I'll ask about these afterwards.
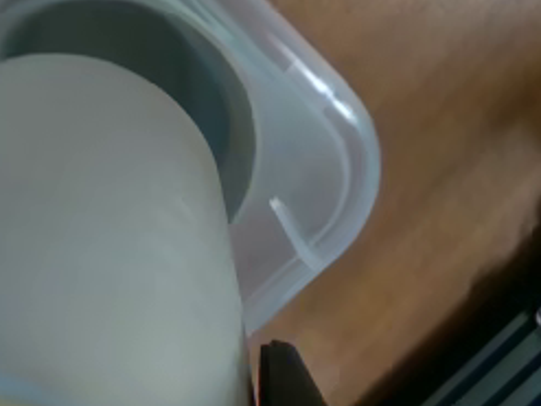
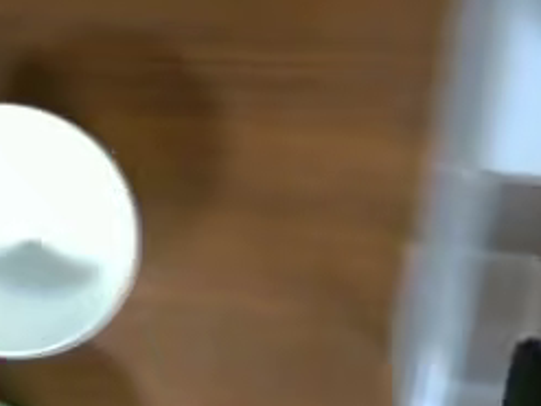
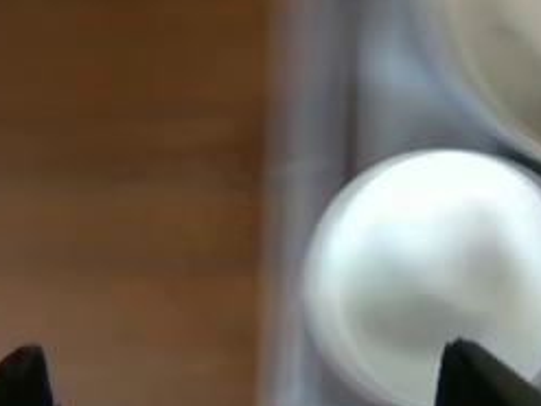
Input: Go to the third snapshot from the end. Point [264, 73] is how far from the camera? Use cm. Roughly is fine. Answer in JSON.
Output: {"estimate_cm": 28}
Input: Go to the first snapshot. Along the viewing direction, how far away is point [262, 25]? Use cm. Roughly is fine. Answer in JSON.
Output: {"estimate_cm": 28}
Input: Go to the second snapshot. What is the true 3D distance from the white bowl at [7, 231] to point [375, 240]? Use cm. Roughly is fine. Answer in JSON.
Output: {"estimate_cm": 19}
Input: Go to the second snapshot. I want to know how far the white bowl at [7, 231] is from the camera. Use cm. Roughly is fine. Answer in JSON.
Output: {"estimate_cm": 37}
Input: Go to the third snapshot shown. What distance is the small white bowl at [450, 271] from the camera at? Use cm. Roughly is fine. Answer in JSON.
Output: {"estimate_cm": 38}
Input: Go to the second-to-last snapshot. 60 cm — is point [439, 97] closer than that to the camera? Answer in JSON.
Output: {"estimate": true}
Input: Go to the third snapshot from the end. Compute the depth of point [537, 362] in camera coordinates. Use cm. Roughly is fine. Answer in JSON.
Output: {"estimate_cm": 35}
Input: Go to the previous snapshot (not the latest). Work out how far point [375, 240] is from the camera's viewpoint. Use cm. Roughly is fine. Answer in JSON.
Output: {"estimate_cm": 37}
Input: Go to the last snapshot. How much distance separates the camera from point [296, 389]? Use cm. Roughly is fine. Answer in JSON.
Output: {"estimate_cm": 39}
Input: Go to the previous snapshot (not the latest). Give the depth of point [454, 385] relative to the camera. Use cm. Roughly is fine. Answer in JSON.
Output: {"estimate_cm": 39}
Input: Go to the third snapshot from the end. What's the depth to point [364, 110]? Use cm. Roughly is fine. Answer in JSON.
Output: {"estimate_cm": 30}
